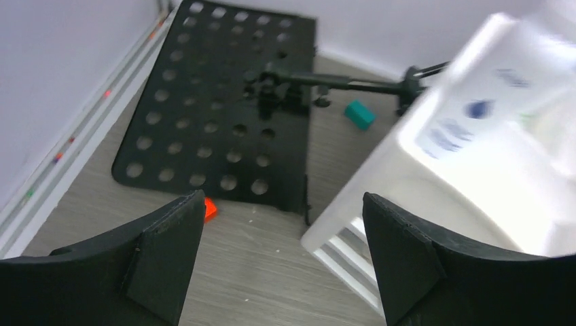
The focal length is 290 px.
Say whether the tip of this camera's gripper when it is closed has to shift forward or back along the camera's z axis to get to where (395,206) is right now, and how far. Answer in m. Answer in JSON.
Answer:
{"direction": "back", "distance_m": 0.032}

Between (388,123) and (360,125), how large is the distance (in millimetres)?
62

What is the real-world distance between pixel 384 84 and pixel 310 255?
276 mm

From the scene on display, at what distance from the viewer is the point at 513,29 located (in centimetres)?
16.3

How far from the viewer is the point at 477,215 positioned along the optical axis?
18.3cm

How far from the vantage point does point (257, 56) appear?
1.694 feet

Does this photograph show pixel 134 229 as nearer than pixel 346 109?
Yes

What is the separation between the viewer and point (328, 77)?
0.44m

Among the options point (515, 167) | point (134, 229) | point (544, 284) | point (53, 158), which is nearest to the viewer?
point (544, 284)

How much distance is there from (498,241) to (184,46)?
1.677 ft

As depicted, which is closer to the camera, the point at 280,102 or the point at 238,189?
the point at 238,189

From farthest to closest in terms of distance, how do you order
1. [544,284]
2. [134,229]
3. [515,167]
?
[515,167], [134,229], [544,284]

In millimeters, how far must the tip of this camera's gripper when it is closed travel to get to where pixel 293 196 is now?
258

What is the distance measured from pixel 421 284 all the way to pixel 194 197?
0.317 feet

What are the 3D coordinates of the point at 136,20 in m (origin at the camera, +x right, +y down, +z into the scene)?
(-0.288, -0.277, 0.555)

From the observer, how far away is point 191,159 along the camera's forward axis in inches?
16.32

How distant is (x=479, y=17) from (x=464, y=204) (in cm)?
48.9

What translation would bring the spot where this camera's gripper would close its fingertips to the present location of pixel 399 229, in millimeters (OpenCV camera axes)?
(40, 4, -50)

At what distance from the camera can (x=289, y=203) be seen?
1.316 ft

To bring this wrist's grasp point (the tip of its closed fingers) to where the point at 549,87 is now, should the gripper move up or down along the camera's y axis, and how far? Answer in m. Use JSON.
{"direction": "up", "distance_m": 0.061}

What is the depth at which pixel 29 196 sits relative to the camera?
394 mm

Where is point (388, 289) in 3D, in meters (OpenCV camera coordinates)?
(0.038, 0.047, 0.111)

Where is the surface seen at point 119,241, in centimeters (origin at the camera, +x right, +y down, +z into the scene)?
(-4.7, 2.1, 8.1)

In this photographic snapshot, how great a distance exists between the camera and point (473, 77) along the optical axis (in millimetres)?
189

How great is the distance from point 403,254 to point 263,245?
1.052 ft

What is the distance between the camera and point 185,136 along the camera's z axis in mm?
429

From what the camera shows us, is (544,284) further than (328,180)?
No
